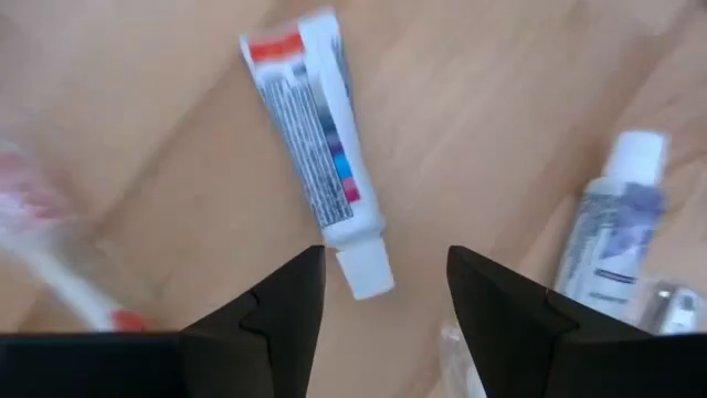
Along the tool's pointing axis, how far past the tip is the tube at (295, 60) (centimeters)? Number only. 4.1
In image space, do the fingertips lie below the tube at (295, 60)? yes
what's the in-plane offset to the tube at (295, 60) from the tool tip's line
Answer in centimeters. 3.2 left / 6.0 up
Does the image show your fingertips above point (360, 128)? no
